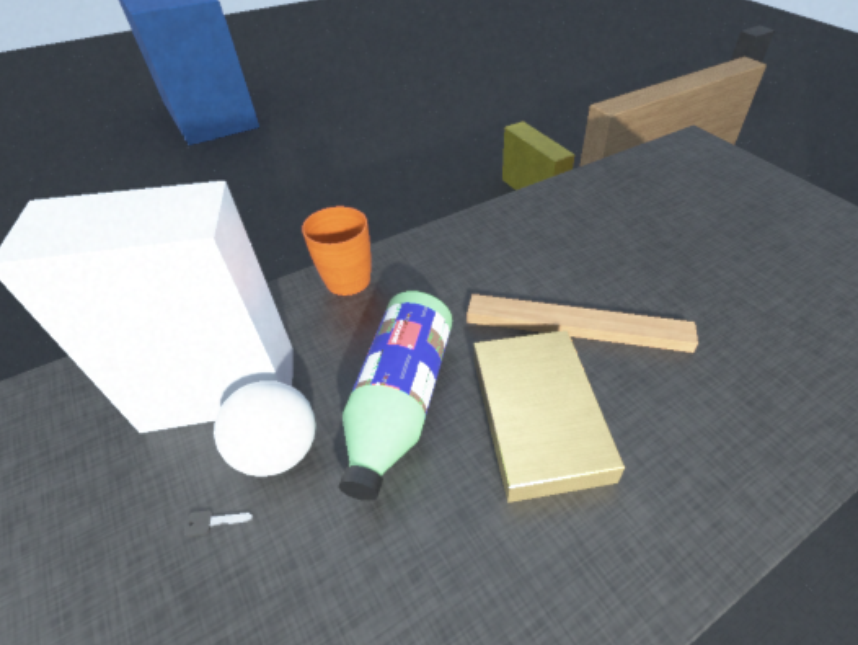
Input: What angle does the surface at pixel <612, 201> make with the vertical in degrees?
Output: 90
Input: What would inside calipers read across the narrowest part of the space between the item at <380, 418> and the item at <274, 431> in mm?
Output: 22
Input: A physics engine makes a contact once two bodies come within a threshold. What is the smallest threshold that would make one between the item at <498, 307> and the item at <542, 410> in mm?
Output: 18
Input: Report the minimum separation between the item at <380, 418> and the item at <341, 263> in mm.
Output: 71
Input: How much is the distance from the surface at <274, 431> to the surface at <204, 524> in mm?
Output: 95
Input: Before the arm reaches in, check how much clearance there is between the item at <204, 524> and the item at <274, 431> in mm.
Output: 29
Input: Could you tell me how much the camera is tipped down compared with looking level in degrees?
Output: 46
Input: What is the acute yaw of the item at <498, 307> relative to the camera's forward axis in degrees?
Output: 73
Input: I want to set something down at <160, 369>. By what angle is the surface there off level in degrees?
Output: 90
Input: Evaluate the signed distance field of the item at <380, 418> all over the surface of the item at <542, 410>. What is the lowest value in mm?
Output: 25
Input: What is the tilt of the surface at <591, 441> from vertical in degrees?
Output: 90
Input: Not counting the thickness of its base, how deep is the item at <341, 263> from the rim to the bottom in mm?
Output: 67
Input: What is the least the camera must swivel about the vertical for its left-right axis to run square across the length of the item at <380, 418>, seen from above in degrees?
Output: 17
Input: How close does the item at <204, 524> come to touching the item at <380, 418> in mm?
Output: 77
